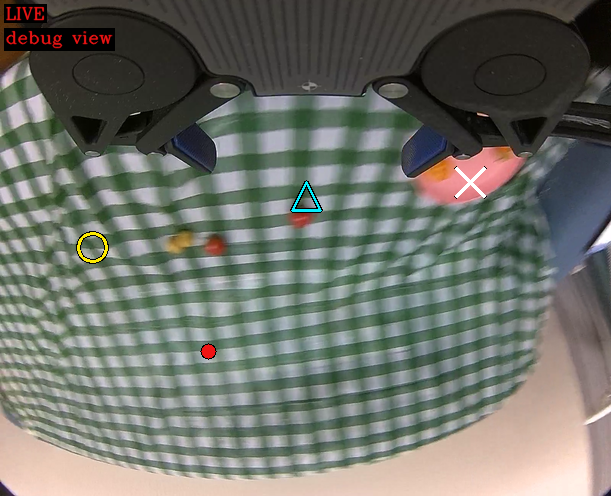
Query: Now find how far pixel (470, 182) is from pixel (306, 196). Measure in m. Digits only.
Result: 0.266
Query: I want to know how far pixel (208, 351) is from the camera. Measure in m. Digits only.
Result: 0.565
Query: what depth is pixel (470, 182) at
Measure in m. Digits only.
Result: 0.402
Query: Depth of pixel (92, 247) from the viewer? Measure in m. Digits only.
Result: 0.386
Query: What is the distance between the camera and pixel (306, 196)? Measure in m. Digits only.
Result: 0.404
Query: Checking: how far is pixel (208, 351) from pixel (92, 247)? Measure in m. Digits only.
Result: 0.329
